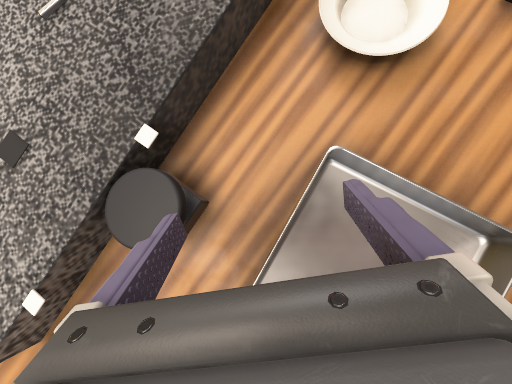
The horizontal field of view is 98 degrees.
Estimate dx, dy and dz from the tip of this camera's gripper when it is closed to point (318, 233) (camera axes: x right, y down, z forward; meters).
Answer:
(0.056, 0.027, 0.058)

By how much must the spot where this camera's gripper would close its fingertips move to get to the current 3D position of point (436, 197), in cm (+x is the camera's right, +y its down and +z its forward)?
(13.6, -0.8, 2.0)

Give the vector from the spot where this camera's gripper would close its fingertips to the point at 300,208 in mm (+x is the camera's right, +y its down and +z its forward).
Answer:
(40, 3, 61)

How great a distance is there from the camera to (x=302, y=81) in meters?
0.228

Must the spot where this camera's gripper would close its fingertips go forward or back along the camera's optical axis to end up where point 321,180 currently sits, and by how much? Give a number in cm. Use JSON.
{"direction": "forward", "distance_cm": 6.2}

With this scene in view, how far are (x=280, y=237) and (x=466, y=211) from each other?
0.460 ft

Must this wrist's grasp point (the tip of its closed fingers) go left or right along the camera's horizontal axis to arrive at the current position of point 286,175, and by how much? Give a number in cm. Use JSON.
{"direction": "right", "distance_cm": 2.7}

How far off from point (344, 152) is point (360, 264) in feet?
0.336

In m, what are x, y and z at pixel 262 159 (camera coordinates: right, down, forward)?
(0.007, -0.033, 0.226)

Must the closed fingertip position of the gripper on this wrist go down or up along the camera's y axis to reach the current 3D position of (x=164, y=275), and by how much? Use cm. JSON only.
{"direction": "down", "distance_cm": 3.4}

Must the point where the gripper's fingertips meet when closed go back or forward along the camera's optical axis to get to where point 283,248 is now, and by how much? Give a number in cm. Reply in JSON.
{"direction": "forward", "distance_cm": 6.1}

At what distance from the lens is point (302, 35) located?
232 millimetres

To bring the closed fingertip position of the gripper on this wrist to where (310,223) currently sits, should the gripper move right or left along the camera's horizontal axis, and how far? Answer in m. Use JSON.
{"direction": "right", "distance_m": 0.049}

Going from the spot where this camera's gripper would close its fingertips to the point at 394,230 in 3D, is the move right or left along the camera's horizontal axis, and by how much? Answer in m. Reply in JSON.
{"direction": "right", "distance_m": 0.053}

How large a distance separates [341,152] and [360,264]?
10.3 cm

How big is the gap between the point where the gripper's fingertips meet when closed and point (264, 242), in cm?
7.7

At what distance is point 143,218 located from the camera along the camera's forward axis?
17.8 centimetres

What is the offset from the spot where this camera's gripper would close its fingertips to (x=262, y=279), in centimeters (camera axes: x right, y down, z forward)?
(0.3, 7.1, 6.1)

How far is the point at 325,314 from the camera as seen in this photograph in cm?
5.2

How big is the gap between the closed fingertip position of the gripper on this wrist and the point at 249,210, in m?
0.072
